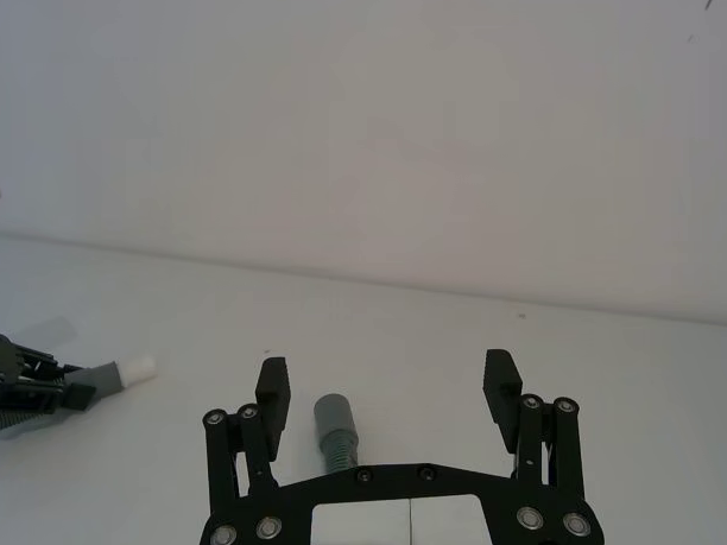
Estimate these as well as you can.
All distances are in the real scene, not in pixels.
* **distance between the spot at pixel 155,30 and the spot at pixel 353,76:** 211 millimeters
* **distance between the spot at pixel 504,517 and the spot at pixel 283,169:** 484 millimeters
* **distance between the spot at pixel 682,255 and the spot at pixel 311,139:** 439 millimeters
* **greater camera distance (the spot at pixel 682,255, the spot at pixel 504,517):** the spot at pixel 682,255
